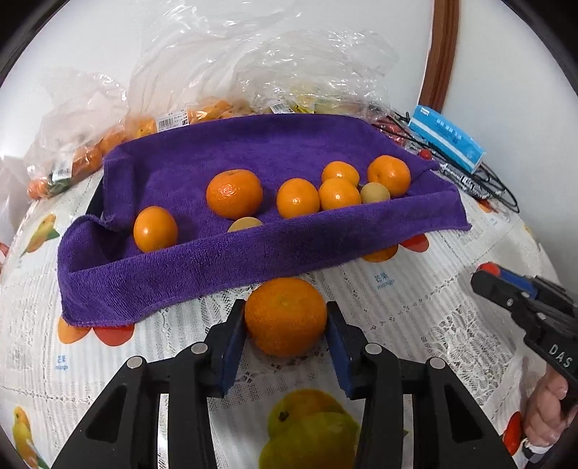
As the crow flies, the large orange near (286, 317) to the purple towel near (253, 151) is 21 centimetres.
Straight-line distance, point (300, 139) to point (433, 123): 27 centimetres.
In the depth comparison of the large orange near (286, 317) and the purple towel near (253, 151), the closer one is the large orange.
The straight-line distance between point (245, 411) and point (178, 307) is 7 centimetres.
